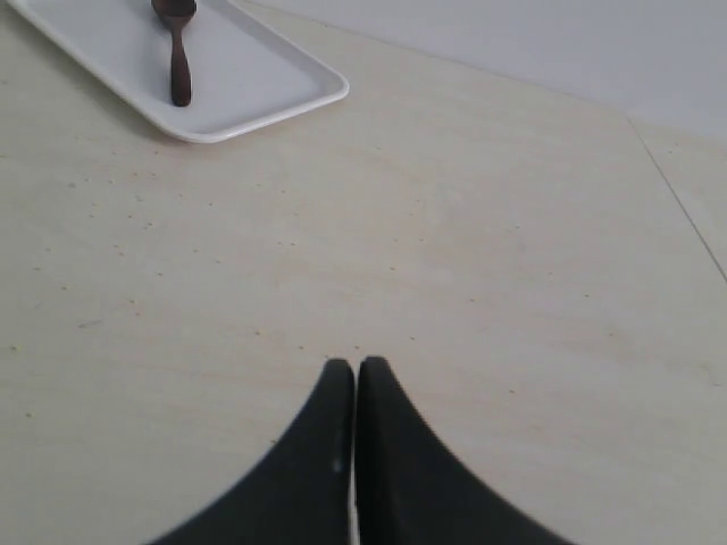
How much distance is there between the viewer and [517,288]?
0.39 metres

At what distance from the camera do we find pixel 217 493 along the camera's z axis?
0.24 meters

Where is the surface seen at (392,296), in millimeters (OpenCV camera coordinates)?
(20, 31, 350)

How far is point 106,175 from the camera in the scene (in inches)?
14.13

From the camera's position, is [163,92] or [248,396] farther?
[163,92]

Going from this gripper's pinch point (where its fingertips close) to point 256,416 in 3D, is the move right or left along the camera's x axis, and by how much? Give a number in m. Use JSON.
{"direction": "left", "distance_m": 0.049}

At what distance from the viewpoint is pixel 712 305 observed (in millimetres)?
439

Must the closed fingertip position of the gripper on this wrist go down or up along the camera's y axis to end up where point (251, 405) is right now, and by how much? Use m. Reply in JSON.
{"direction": "down", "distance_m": 0.045}

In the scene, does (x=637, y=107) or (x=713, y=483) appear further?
(x=637, y=107)

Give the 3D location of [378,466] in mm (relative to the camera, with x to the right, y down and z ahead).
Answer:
(2, 30, 78)

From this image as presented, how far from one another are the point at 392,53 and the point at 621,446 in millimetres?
460

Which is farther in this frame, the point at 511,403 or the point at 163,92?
the point at 163,92

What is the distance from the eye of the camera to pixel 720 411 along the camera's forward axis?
35.6 cm

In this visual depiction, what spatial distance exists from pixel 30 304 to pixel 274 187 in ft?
0.56

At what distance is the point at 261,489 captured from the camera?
7.0 centimetres

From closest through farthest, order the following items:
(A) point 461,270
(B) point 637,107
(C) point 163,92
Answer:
(A) point 461,270 < (C) point 163,92 < (B) point 637,107

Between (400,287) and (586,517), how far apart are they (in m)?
0.16

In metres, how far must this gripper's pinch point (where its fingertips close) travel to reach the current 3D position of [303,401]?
0.17

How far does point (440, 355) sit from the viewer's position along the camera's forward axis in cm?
32.6

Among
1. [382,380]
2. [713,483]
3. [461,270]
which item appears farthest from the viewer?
[461,270]

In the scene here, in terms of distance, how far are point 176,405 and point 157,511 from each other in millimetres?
47

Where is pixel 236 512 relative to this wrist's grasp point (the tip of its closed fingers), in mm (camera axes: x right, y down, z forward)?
(-14, -1, -55)

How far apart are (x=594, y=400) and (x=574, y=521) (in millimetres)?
82

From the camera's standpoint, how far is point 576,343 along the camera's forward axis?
0.37m

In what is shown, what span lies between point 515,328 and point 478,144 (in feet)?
0.73

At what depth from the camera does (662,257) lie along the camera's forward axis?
47.0cm

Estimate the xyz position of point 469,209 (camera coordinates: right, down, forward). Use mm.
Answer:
(86, -30, 444)
